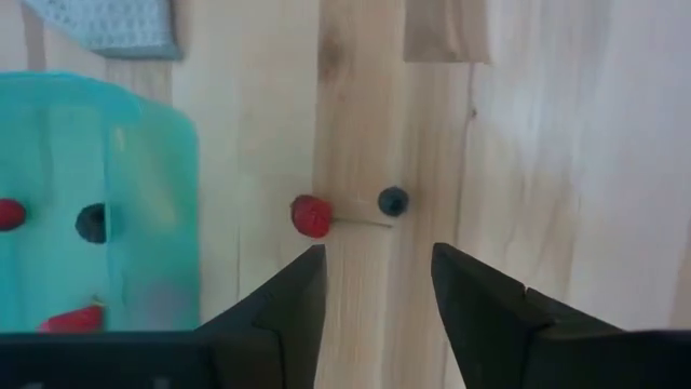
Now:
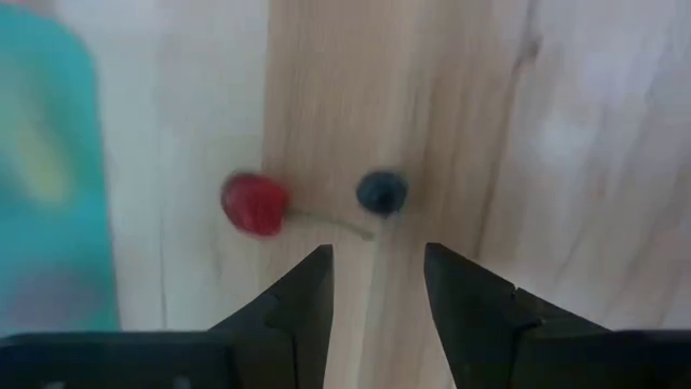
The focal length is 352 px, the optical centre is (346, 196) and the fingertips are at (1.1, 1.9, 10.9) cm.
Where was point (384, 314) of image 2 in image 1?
[400, 286]
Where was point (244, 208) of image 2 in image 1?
[306, 219]
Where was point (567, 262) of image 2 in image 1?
[510, 238]
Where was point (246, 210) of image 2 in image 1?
[307, 220]
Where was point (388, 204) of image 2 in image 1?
[397, 209]
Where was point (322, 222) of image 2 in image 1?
[354, 224]
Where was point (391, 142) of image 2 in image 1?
[396, 170]
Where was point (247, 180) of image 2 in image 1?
[306, 201]
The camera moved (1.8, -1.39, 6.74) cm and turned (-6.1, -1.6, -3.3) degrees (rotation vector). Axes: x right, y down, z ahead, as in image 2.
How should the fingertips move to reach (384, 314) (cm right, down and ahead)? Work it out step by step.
In image 1: (400, 286)
Lens distortion: small
Corrected for the turn = (400, 286) rotated by (6.1, 1.6, 3.3) degrees = (405, 250)
Disparity in y = 250 - 314 = -64 px
Pixels from centre = 250 - 196 = 54 px
Depth = (focal length * move down - pixels from centre * move ahead) / disparity = (352 * (-1.39) - 54 * 6.74) / (-64) = (-489.28 - 363.96) / (-64) = -853.24 / (-64) = 13.3 cm
Right of the camera = (x - centre x) * depth / focal length = (384 - 346) * 13.3 / 352 = 1.4 cm
Down from the camera = (y - centre y) * depth / focal length = (314 - 196) * 13.3 / 352 = 4.5 cm
Offset = (right, down, depth) - fingertips = (1.4, 4.5, 13.3) - (1.1, 1.9, 10.9) = (0.3, 2.6, 2.4) cm
Is that point where the fingertips would close? no
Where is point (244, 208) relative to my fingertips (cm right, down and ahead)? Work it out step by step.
In image 1: (306, 219)
Lens distortion: small
Corrected for the turn = (306, 219) rotated by (6.1, 1.6, 3.3) degrees = (316, 179)
Disparity in x = 316 - 244 = 72 px
Pixels from centre = 316 - 346 = -30 px
Depth = (focal length * move right - pixels from centre * move ahead) / disparity = (352 * 1.8 - (-30) * 6.74) / 72 = (633.6 - (-202.2)) / 72 = 835.8 / 72 = 11.6 cm
Right of the camera = (x - centre x) * depth / focal length = (244 - 346) * 11.6 / 352 = -3.4 cm
Down from the camera = (y - centre y) * depth / focal length = (208 - 196) * 11.6 / 352 = 0.4 cm
Offset = (right, down, depth) - fingertips = (-3.4, 0.4, 11.6) - (1.1, 1.9, 10.9) = (-4.5, -1.5, 0.7) cm
Is that point where the fingertips would close? maybe
